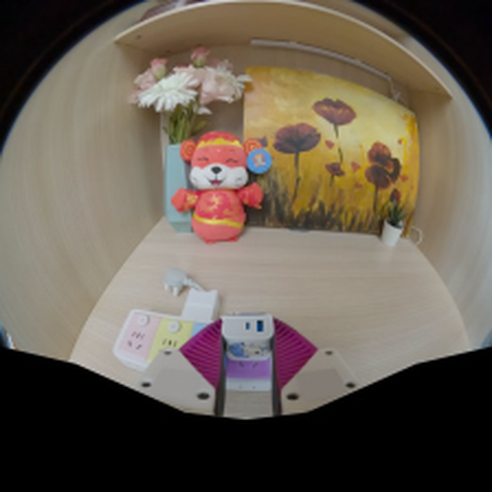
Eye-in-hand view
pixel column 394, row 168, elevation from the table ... 0.187 meters
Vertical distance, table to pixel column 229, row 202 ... 0.086 meters
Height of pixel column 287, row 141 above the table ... 0.201 meters
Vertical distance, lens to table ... 0.228 meters
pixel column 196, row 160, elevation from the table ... 0.169 meters
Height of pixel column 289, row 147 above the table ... 0.189 meters
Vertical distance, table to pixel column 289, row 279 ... 0.000 meters
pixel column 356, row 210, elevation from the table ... 0.061 meters
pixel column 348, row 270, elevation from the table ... 0.000 meters
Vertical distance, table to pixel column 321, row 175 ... 0.132 meters
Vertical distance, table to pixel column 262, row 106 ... 0.281 meters
